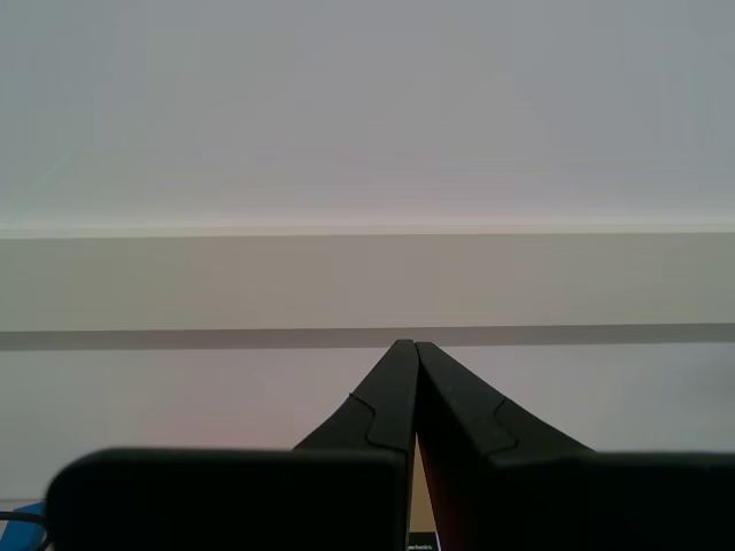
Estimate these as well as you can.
Depth of the point at (x=463, y=270) from the viewer? Report lengths in millimeters.
Around 227 mm
I want to know how far the point at (x=577, y=194) is from the camera. Report lengths in millimeters.
Around 220 mm
Please report the distance between the lens and the point at (x=110, y=240). Report lengths in millimeters.
Around 209 mm
Check whether the distance from the camera to the point at (x=218, y=167) is below 90 mm.
No
How far off is the point at (x=345, y=138) from whoever took this picture? Report lengths in millimeters.
Around 205 mm
Camera distance of the point at (x=387, y=168)? Report lengths in millimeters.
Around 211 mm
